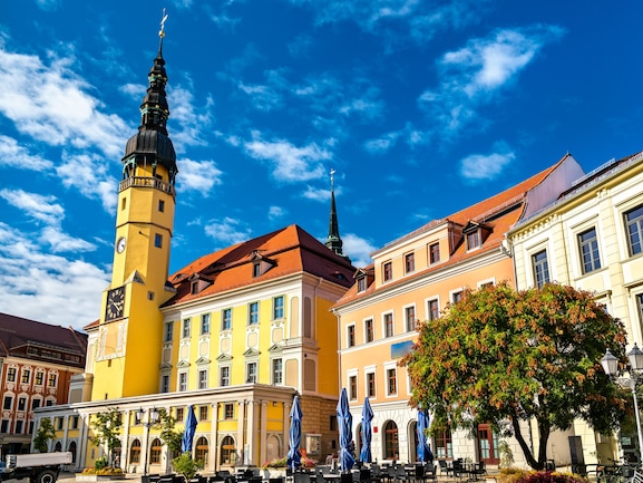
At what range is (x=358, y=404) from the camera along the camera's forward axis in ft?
117

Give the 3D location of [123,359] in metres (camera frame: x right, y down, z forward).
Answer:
(-15.82, 9.43, 47.92)

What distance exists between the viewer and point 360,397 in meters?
35.5

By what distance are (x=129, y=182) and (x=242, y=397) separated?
24.7m

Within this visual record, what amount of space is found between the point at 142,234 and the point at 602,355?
4160 cm

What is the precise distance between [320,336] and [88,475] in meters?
16.9

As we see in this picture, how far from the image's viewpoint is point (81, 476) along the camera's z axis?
116 feet

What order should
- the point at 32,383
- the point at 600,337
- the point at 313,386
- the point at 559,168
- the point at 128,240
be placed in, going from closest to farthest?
the point at 600,337 → the point at 559,168 → the point at 313,386 → the point at 128,240 → the point at 32,383

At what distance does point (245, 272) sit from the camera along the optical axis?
47258 millimetres

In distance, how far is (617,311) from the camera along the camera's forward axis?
66.5 ft

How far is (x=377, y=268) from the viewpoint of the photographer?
119ft

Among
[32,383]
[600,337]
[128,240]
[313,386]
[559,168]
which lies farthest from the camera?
[32,383]

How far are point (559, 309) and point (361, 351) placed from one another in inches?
765

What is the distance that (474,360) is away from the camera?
711 inches

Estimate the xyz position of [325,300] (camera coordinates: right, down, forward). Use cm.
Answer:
(32, 430, 4362)

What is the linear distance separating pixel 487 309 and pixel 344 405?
11.4 meters

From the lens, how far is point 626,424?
1735cm

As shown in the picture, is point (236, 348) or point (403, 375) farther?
point (236, 348)

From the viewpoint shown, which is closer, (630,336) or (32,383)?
(630,336)

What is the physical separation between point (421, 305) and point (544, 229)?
9.10m

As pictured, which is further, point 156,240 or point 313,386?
point 156,240

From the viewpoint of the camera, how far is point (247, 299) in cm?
4519

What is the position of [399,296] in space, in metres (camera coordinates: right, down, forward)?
(4.40, 3.08, 33.78)
